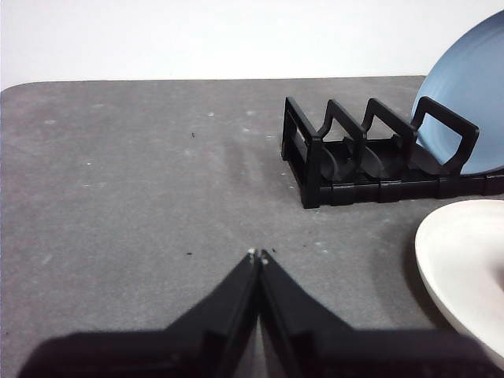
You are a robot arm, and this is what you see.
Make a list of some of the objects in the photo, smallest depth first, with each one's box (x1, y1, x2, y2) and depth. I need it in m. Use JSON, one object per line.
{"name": "white plate", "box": [415, 200, 504, 369], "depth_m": 0.315}
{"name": "black dish rack", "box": [282, 97, 504, 208], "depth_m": 0.393}
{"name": "blue plate", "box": [412, 11, 504, 175], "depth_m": 0.439}

